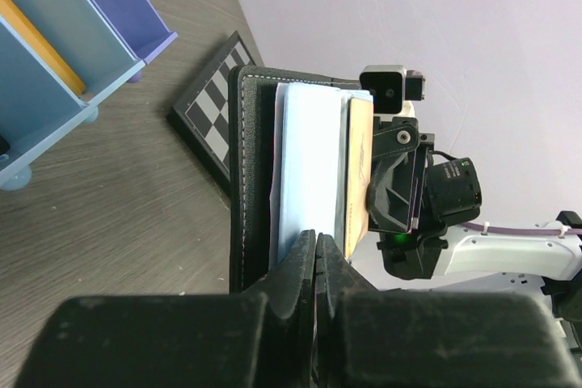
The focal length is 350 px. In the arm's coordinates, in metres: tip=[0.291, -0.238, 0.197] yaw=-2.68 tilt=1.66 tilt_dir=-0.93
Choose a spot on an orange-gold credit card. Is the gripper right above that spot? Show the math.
Orange-gold credit card: at (359, 105)
Going straight down, the gripper lands at: (32, 340)
Offset right in the picture ≈ -0.014 m, after correcting for the viewing angle (in raw pixels, the point is right of the landing spot)
Offset up in the picture ≈ 0.071 m
Picture right, in the arm's axes = (cos(yaw), sin(yaw)) = (cos(-2.68), sin(-2.68)) = (-0.895, -0.445)
Picture up, in the arm's axes = (-sin(yaw), cos(yaw)) = (0.445, -0.895)
Move = offset right × picture right + offset up × picture up = -0.014 × (-0.895, -0.445) + 0.071 × (0.445, -0.895) = (0.044, -0.057) m
Goal = tip + move = (0.291, -0.238) + (0.044, -0.057) = (0.335, -0.295) m
Distance to move = √(0.044² + (-0.057)²) = 0.072 m
Lined up (within 0.02 m)? 0.072 ≥ 0.02, so no
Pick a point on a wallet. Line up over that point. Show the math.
Wallet: at (252, 82)
Going straight down, the gripper lands at: (32, 340)
Offset right in the picture ≈ -0.064 m, after correcting for the viewing angle (in raw pixels, the point is right of the landing spot)
Offset up in the picture ≈ 0.012 m
Picture right, in the arm's axes = (cos(yaw), sin(yaw)) = (cos(-2.68), sin(-2.68)) = (-0.895, -0.445)
Picture up, in the arm's axes = (-sin(yaw), cos(yaw)) = (0.445, -0.895)
Move = offset right × picture right + offset up × picture up = -0.064 × (-0.895, -0.445) + 0.012 × (0.445, -0.895) = (0.063, 0.018) m
Goal = tip + move = (0.291, -0.238) + (0.063, 0.018) = (0.354, -0.220) m
Distance to move = √(0.063² + 0.018²) = 0.066 m
Lined up before moving (within 0.02 m)? 0.066 ≥ 0.02, so no
